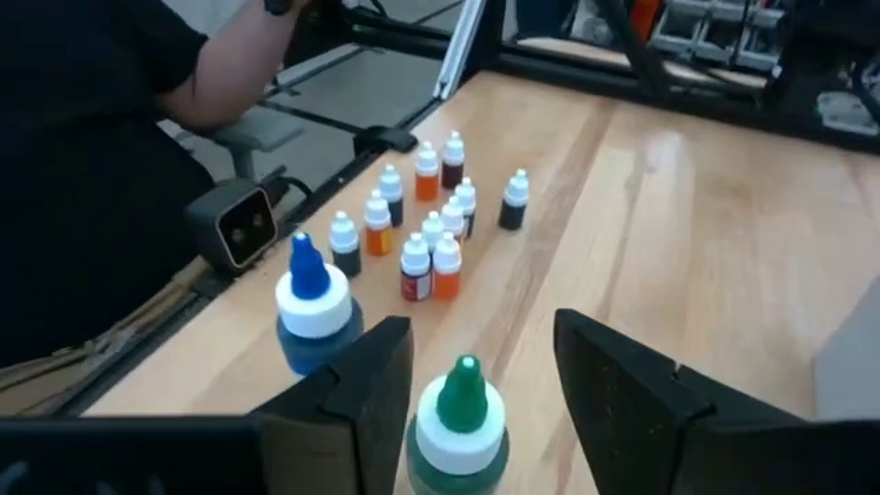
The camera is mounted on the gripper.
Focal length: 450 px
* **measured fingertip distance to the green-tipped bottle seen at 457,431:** 3.8 centimeters
